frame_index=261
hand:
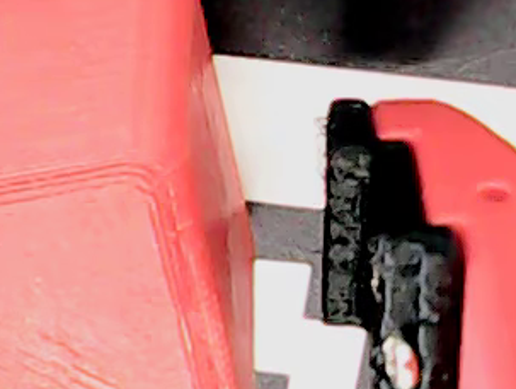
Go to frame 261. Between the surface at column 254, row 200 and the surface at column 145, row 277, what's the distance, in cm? About 3.2 centimetres
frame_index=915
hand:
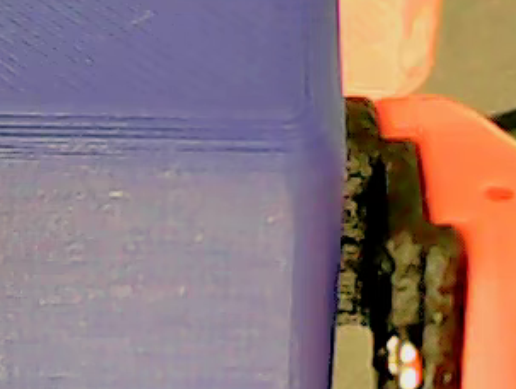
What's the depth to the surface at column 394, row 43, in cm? About 8.2 centimetres
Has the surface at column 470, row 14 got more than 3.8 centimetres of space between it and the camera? Yes
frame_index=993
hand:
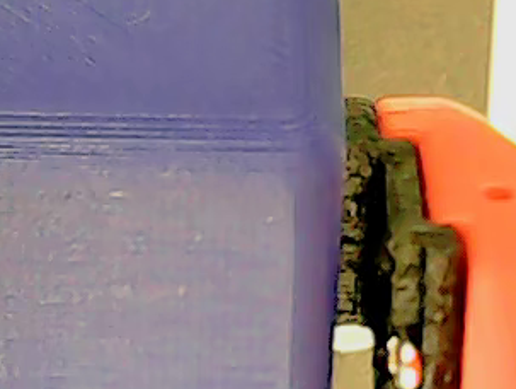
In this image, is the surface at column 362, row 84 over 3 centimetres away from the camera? Yes
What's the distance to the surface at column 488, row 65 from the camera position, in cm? About 7.6 centimetres
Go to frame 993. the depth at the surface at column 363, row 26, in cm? About 7.5 centimetres
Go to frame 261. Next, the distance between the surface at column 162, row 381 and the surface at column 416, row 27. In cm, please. About 3.7 centimetres
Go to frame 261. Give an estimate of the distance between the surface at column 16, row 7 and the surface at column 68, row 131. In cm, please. About 1.5 centimetres
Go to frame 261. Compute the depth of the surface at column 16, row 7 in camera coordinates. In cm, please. About 7.9 centimetres
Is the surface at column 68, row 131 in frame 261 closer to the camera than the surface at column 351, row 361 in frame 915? Yes
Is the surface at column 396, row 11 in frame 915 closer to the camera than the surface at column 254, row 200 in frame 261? Yes
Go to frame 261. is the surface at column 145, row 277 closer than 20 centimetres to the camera Yes
